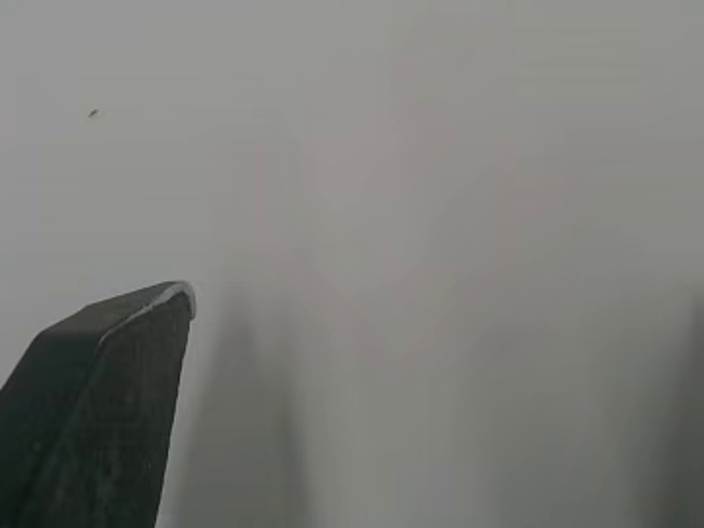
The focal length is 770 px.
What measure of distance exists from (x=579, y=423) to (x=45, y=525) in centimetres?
7.2

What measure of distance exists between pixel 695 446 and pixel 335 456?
0.05 metres

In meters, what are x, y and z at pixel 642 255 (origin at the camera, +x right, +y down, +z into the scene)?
(0.044, -0.001, 0.115)

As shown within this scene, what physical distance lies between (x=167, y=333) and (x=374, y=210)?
46 mm

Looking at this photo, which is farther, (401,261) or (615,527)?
(401,261)

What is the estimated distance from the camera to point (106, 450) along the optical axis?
72 millimetres

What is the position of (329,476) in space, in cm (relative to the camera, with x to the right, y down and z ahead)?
(-0.3, 3.0, 11.2)

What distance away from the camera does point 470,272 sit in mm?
120

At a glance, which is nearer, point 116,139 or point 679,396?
point 679,396

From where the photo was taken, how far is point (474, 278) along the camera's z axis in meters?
0.12

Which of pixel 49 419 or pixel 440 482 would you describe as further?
pixel 440 482

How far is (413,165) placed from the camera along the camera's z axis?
13.0 cm

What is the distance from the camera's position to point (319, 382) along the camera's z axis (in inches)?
4.63

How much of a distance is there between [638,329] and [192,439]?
0.224 ft

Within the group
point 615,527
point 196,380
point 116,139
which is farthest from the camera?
point 116,139

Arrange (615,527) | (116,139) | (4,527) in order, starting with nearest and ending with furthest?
(4,527), (615,527), (116,139)

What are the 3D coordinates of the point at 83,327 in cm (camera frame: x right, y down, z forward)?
(-2.7, 0.6, 7.8)

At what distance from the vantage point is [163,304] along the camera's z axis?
93mm

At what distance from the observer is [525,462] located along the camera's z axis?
0.351 ft

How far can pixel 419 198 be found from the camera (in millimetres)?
127

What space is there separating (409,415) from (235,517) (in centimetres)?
2.9

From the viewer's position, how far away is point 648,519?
0.10 metres
